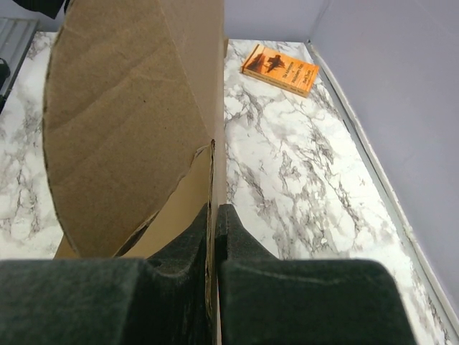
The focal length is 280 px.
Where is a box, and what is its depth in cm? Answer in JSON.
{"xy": [282, 71], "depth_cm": 68.8}
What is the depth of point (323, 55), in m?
0.793
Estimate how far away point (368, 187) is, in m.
0.544
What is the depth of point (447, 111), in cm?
44.1
